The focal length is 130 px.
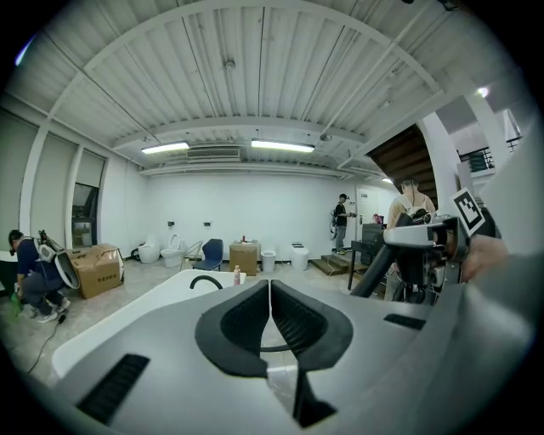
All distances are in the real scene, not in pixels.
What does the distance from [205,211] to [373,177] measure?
5.355 m

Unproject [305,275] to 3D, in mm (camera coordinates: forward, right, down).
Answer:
(2597, 830, 1238)

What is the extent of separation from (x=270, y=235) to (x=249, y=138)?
230.4 centimetres

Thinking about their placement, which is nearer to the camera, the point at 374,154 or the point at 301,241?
the point at 374,154

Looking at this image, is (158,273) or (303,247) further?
(303,247)

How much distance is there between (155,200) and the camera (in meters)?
3.099

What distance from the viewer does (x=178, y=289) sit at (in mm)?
1041

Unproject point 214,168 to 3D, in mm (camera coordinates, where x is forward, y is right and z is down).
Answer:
(2970, -1327, -1270)

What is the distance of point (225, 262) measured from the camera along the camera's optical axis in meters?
3.247

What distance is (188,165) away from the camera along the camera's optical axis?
280.3 cm

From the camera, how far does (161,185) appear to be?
3.133 m

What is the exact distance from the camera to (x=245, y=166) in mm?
2984

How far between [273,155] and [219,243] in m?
2.540

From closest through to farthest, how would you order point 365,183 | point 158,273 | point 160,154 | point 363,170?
point 158,273 → point 160,154 → point 363,170 → point 365,183

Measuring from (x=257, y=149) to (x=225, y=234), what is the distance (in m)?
2.332

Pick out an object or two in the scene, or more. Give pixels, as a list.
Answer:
- ribbed industrial ceiling (254, 86)

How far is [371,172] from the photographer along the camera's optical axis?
3005mm

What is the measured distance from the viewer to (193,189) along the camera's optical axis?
3.255m
